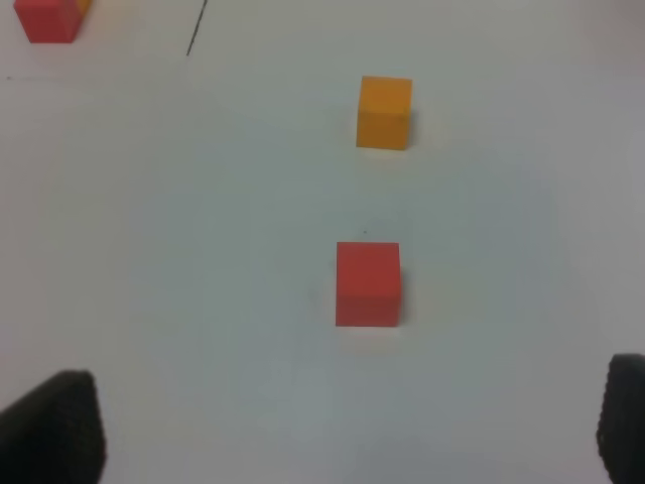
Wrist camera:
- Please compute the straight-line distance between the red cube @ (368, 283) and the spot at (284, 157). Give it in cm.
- 16.6 centimeters
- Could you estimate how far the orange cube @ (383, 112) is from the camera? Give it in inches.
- 18.7 inches
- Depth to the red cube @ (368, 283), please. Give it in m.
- 0.372 meters
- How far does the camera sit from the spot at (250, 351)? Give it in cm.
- 38.7 centimeters
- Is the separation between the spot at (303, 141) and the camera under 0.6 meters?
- yes
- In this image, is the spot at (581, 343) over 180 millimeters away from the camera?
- yes
